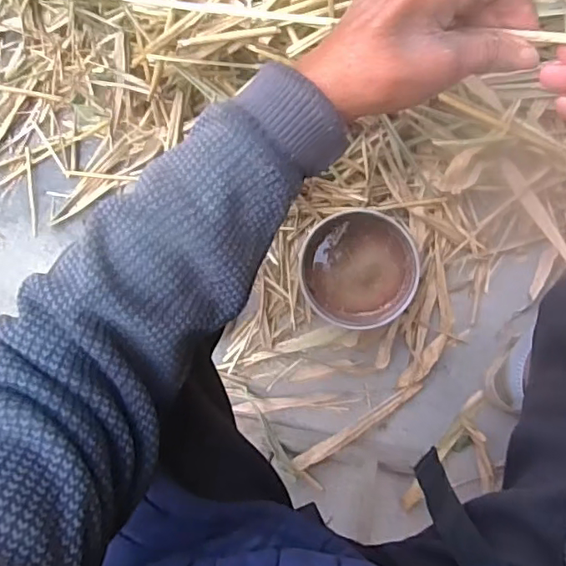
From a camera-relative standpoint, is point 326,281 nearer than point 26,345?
No

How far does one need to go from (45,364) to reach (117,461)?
6.3cm

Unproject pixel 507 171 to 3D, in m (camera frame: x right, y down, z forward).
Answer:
(0.295, -0.150, 0.697)

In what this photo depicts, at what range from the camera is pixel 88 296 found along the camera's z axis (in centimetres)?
27.5

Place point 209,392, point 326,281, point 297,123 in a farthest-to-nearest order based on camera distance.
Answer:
1. point 326,281
2. point 209,392
3. point 297,123

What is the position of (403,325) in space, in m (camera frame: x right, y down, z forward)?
(0.176, 0.057, 0.796)

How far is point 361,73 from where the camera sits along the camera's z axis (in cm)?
27.5

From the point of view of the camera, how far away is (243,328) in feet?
2.791

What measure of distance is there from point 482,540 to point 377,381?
429 millimetres

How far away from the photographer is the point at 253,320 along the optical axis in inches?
33.22

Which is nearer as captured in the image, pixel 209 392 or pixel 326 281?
pixel 209 392

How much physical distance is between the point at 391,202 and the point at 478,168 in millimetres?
126

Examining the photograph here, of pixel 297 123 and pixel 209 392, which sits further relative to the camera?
pixel 209 392

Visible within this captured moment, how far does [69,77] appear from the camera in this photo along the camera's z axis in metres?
0.812

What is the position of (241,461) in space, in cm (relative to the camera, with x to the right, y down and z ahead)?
(-3.5, 15.0, 48.6)

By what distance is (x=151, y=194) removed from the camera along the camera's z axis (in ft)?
0.934

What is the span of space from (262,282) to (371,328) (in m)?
0.178

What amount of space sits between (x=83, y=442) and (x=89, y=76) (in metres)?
0.650

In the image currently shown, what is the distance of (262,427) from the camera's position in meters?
0.835

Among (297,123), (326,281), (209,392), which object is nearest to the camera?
(297,123)

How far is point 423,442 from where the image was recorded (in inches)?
32.97

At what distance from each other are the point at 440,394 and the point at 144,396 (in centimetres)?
62.7

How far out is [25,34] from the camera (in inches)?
31.86
